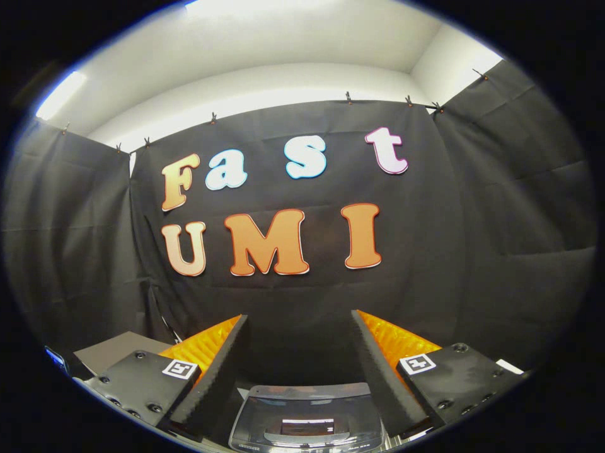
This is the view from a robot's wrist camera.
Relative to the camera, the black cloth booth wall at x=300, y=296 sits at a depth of 870 millimeters.
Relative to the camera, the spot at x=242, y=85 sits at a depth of 1334 millimeters.
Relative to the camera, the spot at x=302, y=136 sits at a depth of 953 millimeters.
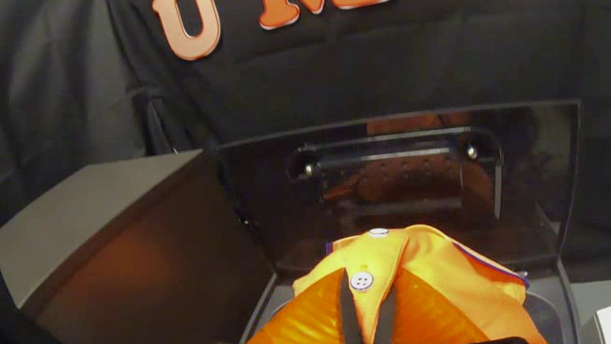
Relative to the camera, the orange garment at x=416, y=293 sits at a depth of 110 millimeters.
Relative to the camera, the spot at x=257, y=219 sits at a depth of 410 millimeters.
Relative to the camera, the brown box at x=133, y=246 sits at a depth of 252 millimeters.
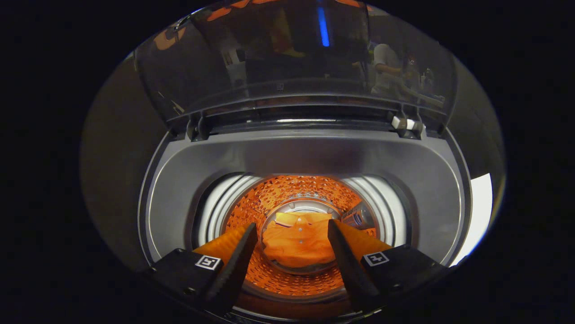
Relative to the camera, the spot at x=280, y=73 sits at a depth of 114 millimeters.
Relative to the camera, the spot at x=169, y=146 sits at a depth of 156 millimeters.
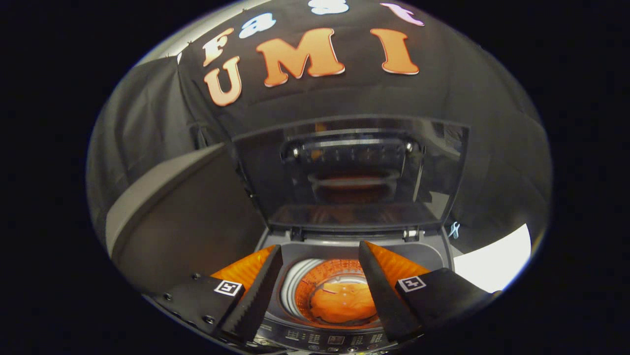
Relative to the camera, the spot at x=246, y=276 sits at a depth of 84 millimeters.
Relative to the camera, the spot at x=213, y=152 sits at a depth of 225 millimeters.
